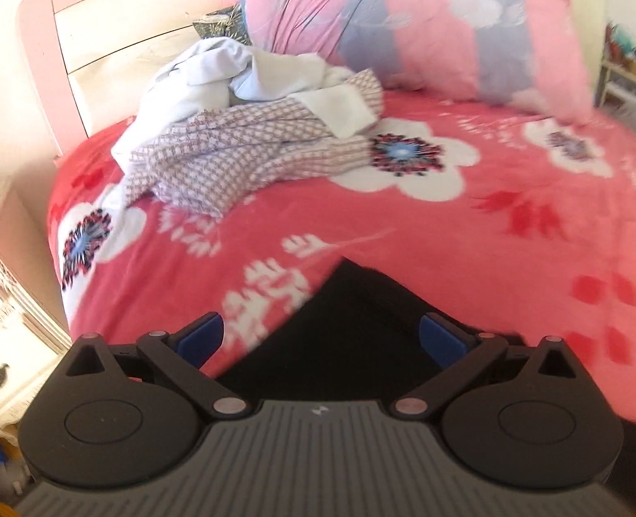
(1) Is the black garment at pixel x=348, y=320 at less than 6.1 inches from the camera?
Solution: nope
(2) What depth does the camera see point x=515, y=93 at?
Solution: around 19.6 inches
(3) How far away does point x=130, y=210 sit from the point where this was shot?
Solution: around 14.9 inches
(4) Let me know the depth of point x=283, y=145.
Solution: around 15.7 inches
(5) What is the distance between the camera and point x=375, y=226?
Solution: around 13.1 inches
